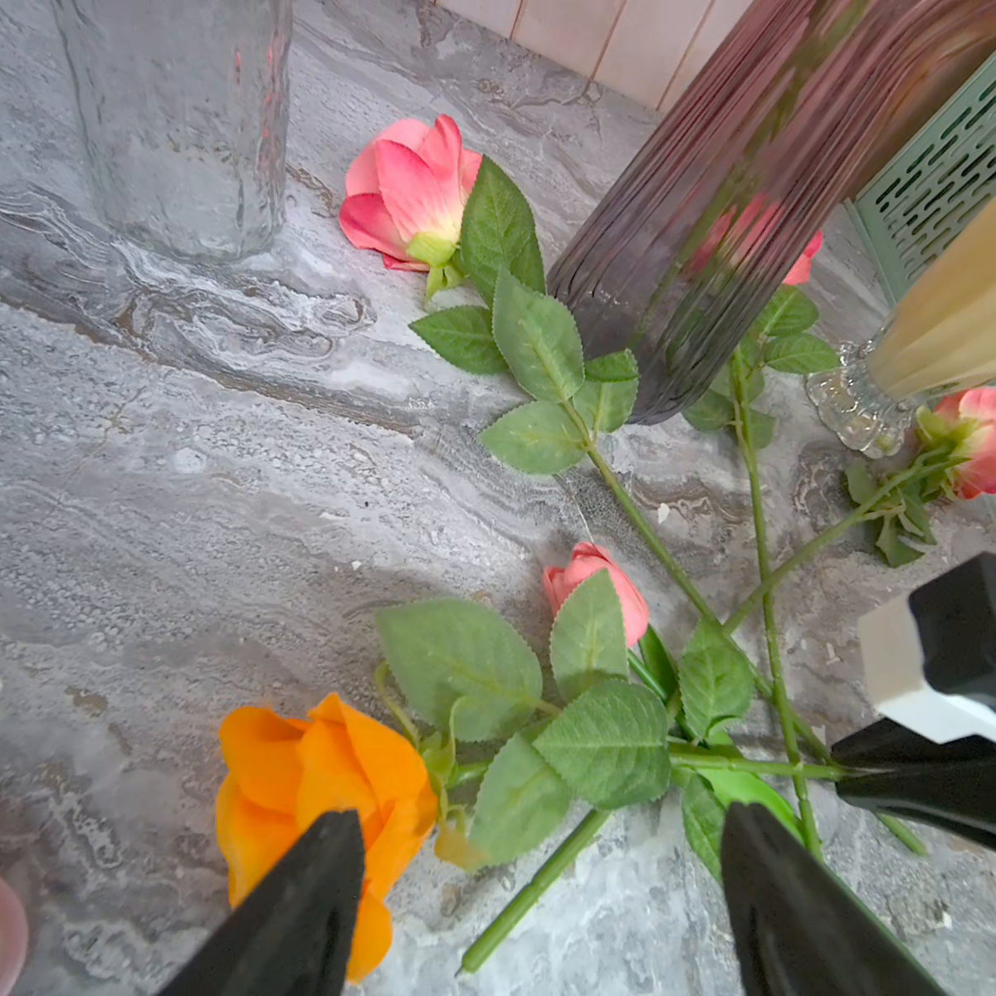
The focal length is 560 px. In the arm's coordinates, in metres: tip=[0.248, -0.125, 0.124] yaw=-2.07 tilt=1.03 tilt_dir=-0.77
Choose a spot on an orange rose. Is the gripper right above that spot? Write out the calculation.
Orange rose: pixel (311, 793)
Going straight down, the gripper lands at: (433, 830)
Gap right in the image ≈ -0.035 m
Gap up in the image ≈ 0.007 m
Image right, in the arm's axes = (cos(yaw), sin(yaw)) = (cos(-2.07), sin(-2.07)) = (-0.479, -0.878)
Image up, in the arm's axes = (-sin(yaw), cos(yaw)) = (0.878, -0.479)
Move = gap right * image right + gap up * image up = -0.035 * (-0.479, -0.878) + 0.007 * (0.878, -0.479) = (0.023, 0.027) m
Target = tip + move = (0.248, -0.125) + (0.023, 0.027) = (0.271, -0.098) m
Distance to move = sqrt(0.023^2 + 0.027^2) = 0.035 m
Lined up (within 0.02 m)? 0.035 >= 0.02, so no
